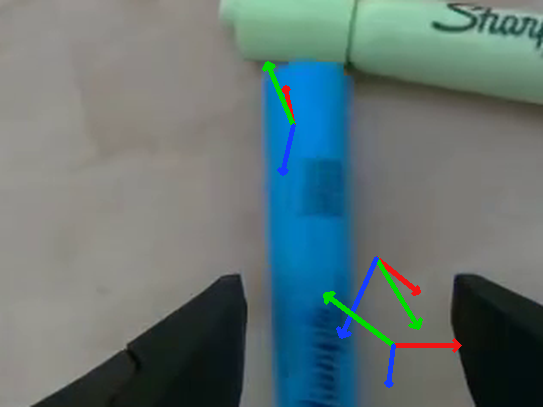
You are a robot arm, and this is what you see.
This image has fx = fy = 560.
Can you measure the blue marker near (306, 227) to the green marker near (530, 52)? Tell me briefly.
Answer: About 5.6 centimetres.
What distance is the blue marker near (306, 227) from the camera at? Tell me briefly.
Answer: Depth: 10.9 centimetres.
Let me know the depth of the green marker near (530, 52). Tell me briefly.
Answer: Roughly 10.8 centimetres from the viewpoint.
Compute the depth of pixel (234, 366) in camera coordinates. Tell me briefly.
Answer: Somewhere near 9.4 centimetres.
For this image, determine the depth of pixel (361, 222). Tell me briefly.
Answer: Approximately 12.5 centimetres.
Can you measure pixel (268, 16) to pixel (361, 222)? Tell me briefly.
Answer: Approximately 4.9 centimetres.
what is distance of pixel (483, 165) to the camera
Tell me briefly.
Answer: Depth: 12.2 centimetres.
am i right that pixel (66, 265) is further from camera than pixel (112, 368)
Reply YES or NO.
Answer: YES
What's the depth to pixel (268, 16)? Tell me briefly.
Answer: Maybe 11.6 centimetres.
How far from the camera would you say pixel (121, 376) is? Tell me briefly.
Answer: Somewhere near 6.8 centimetres.
